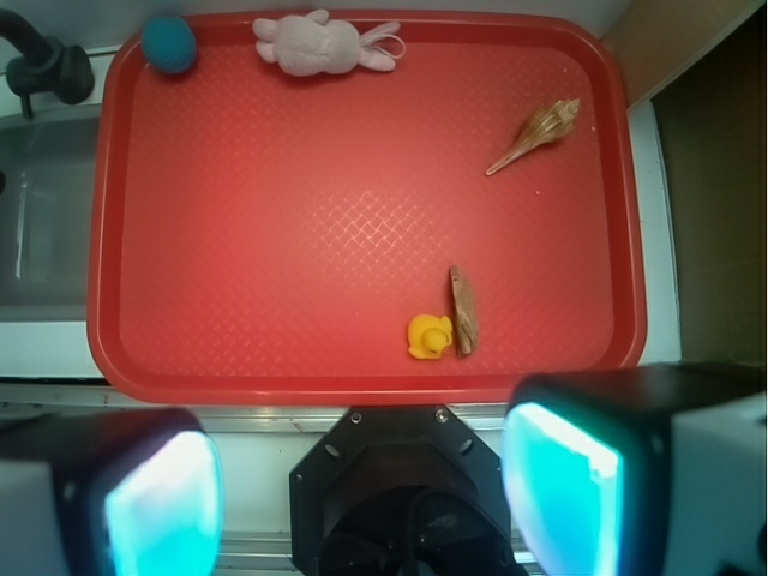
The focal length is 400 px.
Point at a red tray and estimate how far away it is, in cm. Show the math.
Pixel: (299, 239)
Endpoints: (93, 208), (636, 208)
Size in pixels = 636 - 93 = 543 px
Physical size ≈ 41.7 cm
Distance from the camera = focal length × physical size / size in pixels = 400 × 41.7 / 543 = 30.7 cm
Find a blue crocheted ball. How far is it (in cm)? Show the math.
Pixel: (169, 43)
Endpoints: (142, 45), (196, 45)
Size in pixels = 196 - 142 = 54 px
Physical size ≈ 3.9 cm
Distance from the camera = focal length × physical size / size in pixels = 400 × 3.9 / 54 = 28.9 cm
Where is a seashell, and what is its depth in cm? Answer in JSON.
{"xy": [538, 135], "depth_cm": 28.9}
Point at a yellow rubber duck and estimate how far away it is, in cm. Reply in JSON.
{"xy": [429, 336], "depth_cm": 27.7}
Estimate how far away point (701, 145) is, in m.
0.28
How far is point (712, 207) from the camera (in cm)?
27.5
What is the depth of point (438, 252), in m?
0.30
